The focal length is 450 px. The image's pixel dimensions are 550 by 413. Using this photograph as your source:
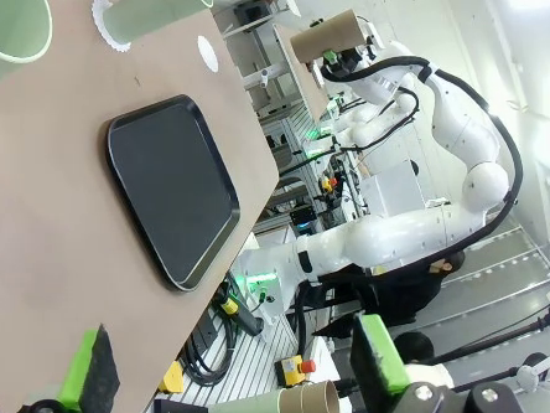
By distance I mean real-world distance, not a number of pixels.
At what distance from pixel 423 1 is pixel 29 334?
4.95 meters

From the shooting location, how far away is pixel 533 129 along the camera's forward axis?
388.4 cm

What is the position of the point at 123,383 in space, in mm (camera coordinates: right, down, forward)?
(-159, 192, 438)

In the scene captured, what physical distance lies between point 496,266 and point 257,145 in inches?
170.33

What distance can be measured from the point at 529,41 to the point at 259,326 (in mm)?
3625

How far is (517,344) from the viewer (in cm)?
340.5

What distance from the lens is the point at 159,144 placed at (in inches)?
26.15

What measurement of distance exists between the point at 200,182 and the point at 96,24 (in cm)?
31.7

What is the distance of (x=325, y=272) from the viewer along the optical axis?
1.14m

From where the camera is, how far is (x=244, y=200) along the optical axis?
94.0 centimetres

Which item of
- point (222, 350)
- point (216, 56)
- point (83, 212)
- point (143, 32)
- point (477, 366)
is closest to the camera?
point (83, 212)

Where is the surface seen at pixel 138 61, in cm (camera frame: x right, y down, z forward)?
(-22.0, -23.3, 67.6)

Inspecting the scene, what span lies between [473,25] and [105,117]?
4.71 m

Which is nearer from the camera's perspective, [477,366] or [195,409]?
[195,409]

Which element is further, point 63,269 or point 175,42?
point 175,42

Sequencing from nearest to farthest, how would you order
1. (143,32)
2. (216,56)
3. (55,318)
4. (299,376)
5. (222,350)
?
(55,318) < (143,32) < (222,350) < (216,56) < (299,376)

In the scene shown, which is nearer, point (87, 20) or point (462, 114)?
point (87, 20)

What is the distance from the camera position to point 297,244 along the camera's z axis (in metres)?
1.15

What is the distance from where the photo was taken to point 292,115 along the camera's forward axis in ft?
8.97

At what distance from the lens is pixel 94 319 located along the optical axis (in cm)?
43.2

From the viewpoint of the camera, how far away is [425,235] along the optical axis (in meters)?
1.05

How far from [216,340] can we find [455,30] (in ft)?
15.11

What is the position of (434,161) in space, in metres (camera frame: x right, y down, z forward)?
(1.864, -0.500, 5.013)
